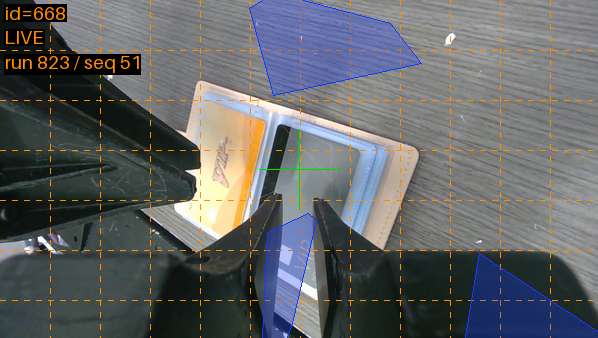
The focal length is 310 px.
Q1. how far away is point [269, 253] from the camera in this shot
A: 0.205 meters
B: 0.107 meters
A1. B

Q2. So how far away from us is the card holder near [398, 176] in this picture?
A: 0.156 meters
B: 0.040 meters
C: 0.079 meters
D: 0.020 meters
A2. A

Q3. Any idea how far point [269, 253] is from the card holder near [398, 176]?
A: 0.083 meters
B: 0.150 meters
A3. A

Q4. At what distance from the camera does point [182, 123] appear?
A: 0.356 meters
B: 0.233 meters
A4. B

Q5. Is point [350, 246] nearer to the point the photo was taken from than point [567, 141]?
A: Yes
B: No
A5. A

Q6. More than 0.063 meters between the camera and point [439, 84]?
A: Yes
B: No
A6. A

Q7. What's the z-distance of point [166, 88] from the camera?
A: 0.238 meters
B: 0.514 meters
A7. A

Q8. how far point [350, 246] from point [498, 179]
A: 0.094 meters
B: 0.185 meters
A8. A

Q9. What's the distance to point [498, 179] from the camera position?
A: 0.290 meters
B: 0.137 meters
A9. B

